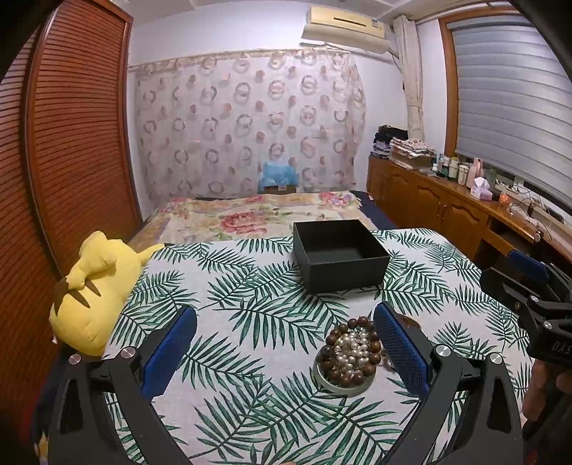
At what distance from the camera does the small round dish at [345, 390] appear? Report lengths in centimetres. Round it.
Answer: I'd say 19 cm.
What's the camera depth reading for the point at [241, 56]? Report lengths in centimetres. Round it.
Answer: About 149 cm from the camera.
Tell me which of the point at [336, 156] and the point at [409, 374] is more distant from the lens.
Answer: The point at [336, 156], I'd say.
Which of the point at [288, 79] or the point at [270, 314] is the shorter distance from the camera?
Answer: Looks like the point at [270, 314].
